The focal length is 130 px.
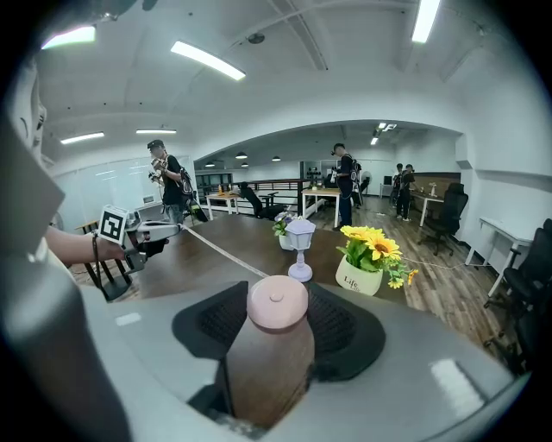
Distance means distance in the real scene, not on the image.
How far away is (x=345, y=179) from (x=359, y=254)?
2196 millimetres

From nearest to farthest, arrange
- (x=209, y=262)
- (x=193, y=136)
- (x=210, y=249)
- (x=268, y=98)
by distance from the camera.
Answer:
1. (x=209, y=262)
2. (x=210, y=249)
3. (x=268, y=98)
4. (x=193, y=136)

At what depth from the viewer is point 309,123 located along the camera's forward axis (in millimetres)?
2227

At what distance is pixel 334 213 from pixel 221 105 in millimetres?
4710

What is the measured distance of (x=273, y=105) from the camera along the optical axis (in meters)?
2.41

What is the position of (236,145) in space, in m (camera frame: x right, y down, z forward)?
(-1.246, -2.174, 3.455)

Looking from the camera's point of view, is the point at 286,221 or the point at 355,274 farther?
the point at 286,221

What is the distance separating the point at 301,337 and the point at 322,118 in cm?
298.1

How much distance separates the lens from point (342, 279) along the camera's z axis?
313 mm

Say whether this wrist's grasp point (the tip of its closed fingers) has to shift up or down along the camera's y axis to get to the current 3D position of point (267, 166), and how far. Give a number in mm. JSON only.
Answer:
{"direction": "up", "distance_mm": 2331}

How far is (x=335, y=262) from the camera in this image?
434mm

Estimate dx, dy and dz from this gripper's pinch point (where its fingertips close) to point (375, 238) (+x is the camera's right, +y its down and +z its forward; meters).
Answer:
(0.237, -0.005, 0.158)

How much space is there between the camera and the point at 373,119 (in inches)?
64.30

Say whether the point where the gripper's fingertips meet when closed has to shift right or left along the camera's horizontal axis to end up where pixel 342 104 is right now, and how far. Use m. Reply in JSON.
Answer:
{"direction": "right", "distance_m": 1.195}

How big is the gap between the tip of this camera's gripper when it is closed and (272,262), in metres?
0.37

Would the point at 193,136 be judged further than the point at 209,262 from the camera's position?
Yes

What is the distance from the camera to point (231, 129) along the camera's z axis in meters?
3.17

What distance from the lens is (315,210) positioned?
12.008 feet

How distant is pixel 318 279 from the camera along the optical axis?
364mm

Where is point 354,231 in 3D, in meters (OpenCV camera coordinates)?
(0.208, 0.036, 0.323)

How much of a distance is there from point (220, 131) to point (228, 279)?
4.50 m

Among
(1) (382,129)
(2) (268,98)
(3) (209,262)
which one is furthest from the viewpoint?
(1) (382,129)

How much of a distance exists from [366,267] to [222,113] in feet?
15.51

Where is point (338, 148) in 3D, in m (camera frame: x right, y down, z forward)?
(1.106, -1.286, 2.100)

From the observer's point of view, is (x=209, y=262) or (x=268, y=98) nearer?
(x=209, y=262)

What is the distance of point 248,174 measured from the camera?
5672 mm

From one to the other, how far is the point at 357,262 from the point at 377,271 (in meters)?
0.06
